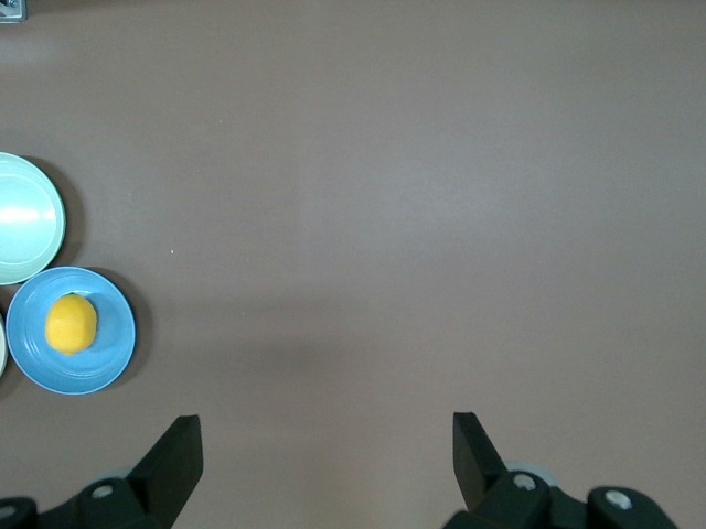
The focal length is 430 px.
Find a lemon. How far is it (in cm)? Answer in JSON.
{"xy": [70, 327], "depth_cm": 60.5}
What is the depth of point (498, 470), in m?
0.114
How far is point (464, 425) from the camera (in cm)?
13.7
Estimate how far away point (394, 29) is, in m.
0.623
